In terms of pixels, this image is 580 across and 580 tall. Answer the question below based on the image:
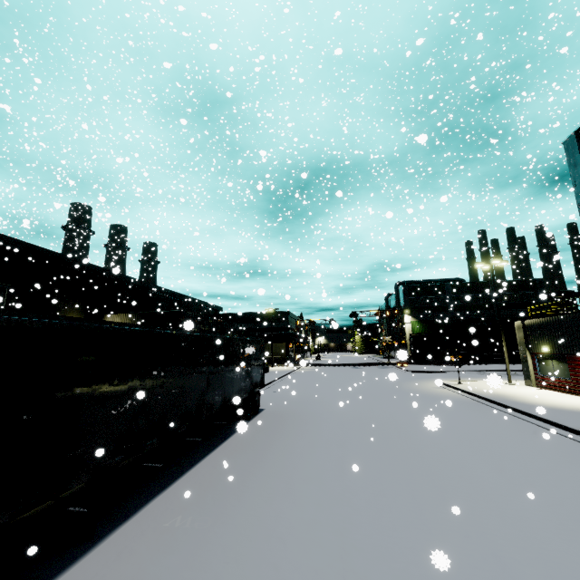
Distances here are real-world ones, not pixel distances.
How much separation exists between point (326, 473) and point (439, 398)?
14251 mm

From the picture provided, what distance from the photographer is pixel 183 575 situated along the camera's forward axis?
4.50 m

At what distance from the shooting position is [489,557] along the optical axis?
4.74m

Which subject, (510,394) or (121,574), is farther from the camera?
(510,394)

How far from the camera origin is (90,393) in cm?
533

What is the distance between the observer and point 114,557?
4926mm

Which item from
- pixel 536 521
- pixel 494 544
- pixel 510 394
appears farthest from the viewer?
pixel 510 394

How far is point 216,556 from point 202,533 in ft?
2.59

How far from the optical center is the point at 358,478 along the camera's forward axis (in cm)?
767

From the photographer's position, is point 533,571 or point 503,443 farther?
point 503,443

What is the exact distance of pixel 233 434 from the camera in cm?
1190

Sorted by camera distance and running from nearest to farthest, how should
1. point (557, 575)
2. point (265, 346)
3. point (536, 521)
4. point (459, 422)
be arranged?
1. point (557, 575)
2. point (536, 521)
3. point (459, 422)
4. point (265, 346)

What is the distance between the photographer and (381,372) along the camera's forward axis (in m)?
37.8

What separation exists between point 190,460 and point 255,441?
254 centimetres

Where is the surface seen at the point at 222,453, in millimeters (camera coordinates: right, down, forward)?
(-2268, 5495, 9742)

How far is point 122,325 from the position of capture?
20.6 feet

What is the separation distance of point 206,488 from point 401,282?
57807mm

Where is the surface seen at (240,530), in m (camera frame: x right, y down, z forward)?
(-0.95, 4.64, 5.59)

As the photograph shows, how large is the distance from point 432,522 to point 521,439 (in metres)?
7.39

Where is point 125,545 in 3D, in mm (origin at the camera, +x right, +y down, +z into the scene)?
(-2969, 4605, 5234)

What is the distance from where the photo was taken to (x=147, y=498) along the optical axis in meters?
6.87

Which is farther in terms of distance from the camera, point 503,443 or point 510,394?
point 510,394

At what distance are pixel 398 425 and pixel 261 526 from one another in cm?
894
